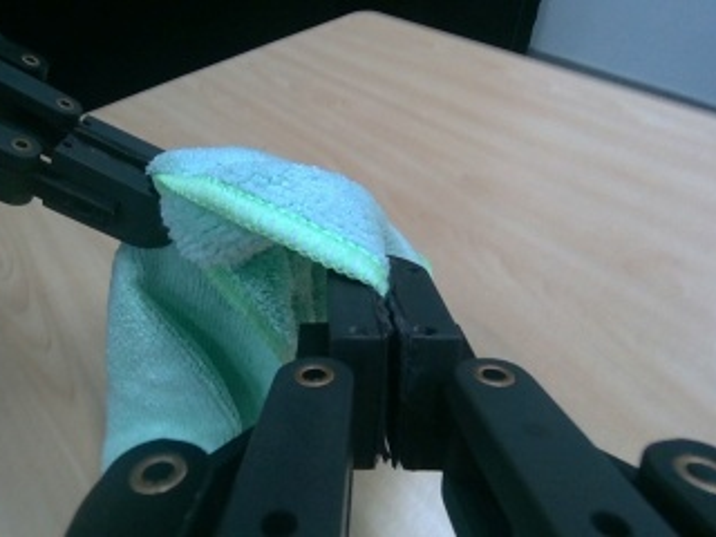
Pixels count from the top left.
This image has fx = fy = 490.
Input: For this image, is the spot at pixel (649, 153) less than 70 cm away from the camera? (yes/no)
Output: yes
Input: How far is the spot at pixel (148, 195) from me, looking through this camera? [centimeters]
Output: It's 13.6 cm away.
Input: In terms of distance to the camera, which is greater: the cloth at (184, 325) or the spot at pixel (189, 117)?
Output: The spot at pixel (189, 117) lies farther out.
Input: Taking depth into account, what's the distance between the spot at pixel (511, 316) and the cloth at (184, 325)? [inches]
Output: Close to 7.3 in.
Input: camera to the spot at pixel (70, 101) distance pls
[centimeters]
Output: Roughly 15.9 cm.
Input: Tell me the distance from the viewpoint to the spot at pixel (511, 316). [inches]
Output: Depth: 10.7 in.
